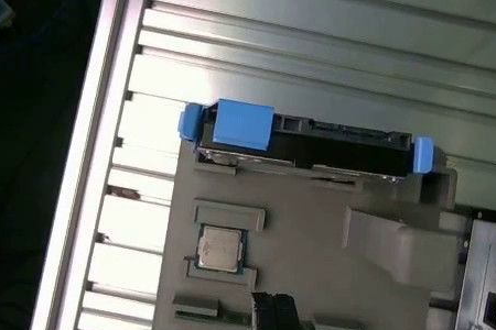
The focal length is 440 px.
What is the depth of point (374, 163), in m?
0.206
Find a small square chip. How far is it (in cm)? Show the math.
Position in the image: (220, 251)
Edge pixels: (199, 246), (242, 252)
Size in the image = √((242 - 199)² + (252 - 246)²) = 43 px
True size ≈ 3.4 cm
Depth = focal length × true size / size in the image = 440 × 3.4 / 43 = 34.8 cm
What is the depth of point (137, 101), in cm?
36.3
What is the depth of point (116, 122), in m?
0.358
